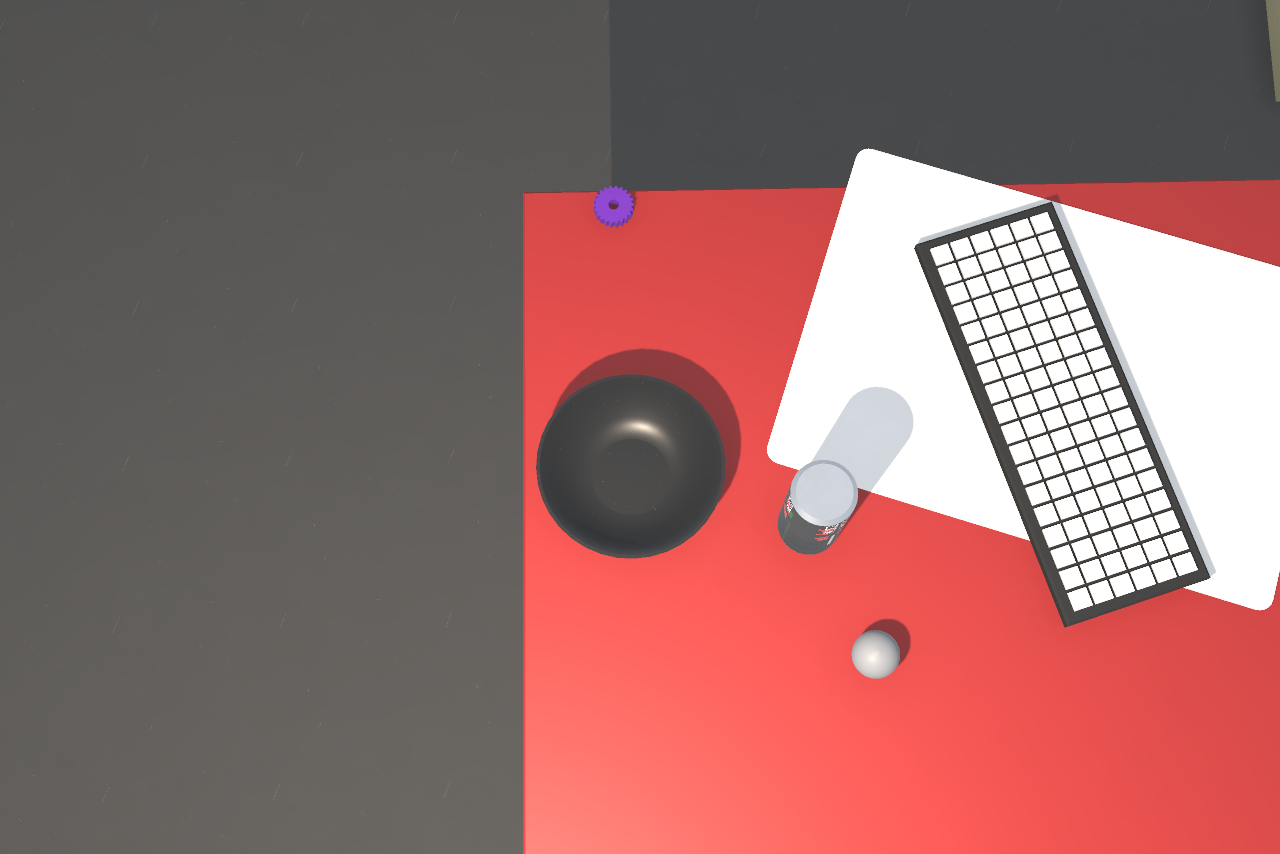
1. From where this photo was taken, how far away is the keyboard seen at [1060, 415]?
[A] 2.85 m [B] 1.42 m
B
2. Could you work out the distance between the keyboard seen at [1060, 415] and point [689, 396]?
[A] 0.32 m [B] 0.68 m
A
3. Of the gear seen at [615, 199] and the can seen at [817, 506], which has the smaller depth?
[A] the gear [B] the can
B
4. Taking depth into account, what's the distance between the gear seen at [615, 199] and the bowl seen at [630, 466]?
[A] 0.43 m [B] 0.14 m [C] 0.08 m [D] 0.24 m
D
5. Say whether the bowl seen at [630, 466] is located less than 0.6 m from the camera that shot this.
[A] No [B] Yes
A
